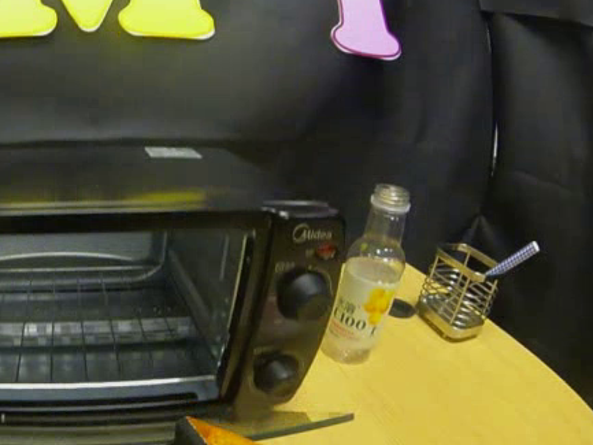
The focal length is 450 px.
Q1. Who is nearer to the camera, pixel (273, 95) or pixel (85, 266)?
A1. Pixel (85, 266) sits closer.

Q2. Which of these two is further from the camera: pixel (121, 19), pixel (358, 416)?
A2. Pixel (121, 19) is the farther one.

Q3. Does pixel (36, 267) lie beyond 0.2 meters of the camera?
A3. Yes

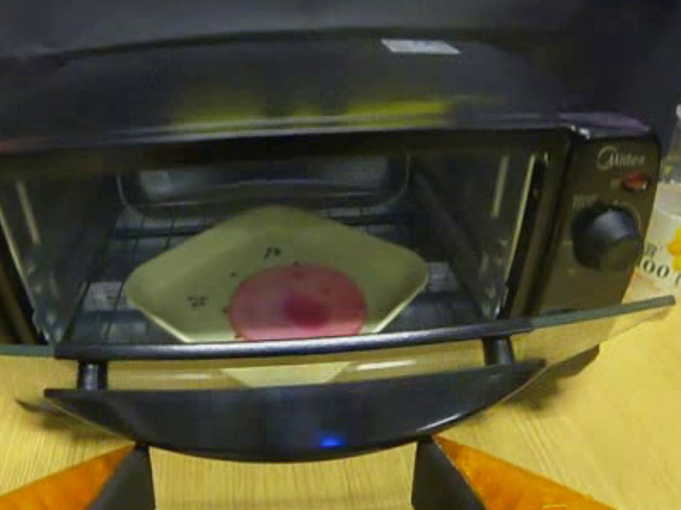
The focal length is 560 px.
Q4. Who is nearer to the camera, pixel (507, 473) or pixel (116, 121)?
A4. Pixel (507, 473) sits closer.

Q5. Which of these two is further from the camera: pixel (291, 220), pixel (661, 23)?
A5. Pixel (661, 23) is the farther one.

Q6. Does pixel (485, 471) lie beyond 0.3 meters of the camera?
A6. No

